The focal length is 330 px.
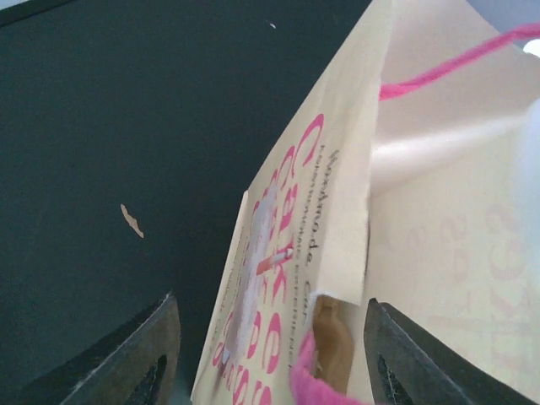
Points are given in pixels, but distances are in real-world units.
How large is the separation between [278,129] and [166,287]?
21.9 cm

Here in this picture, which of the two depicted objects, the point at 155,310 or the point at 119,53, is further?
the point at 119,53

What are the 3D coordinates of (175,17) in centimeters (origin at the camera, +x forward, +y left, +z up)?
(41.5, 12.0, 23.7)

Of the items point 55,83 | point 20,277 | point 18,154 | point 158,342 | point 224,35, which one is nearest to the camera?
point 158,342

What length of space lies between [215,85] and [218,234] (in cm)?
18.3

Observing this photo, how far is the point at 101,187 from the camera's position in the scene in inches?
13.22

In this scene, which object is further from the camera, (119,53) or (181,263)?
(119,53)

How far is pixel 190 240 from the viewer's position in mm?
340

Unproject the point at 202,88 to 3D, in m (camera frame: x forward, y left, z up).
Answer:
(0.394, 0.082, 0.139)

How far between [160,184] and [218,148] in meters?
0.075

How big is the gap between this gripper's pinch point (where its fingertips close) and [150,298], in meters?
0.256

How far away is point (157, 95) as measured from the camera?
379 mm

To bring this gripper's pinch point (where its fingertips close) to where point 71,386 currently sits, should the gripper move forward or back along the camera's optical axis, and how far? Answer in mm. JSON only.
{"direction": "back", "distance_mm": 44}

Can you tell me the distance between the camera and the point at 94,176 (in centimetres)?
33.7

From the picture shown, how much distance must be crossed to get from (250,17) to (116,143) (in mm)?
249

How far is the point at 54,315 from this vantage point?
29.5cm

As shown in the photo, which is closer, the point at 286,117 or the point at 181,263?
the point at 181,263

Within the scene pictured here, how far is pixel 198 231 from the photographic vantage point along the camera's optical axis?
34.5 centimetres

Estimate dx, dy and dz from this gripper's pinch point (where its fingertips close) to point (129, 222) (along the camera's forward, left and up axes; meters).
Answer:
(0.237, 0.143, 0.016)

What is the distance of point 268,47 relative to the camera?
0.433 m

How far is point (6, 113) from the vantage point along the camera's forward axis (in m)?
0.336

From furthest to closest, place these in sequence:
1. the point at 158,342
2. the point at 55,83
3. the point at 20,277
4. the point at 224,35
the point at 224,35, the point at 55,83, the point at 20,277, the point at 158,342

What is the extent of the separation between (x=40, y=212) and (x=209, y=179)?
0.545ft

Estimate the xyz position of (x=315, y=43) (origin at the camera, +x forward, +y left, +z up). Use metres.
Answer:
(0.454, -0.062, 0.223)

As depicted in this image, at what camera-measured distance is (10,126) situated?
334 mm

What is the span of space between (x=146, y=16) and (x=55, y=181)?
233mm

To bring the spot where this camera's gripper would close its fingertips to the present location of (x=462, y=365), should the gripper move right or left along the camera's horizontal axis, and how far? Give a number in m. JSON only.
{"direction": "right", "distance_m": 0.034}
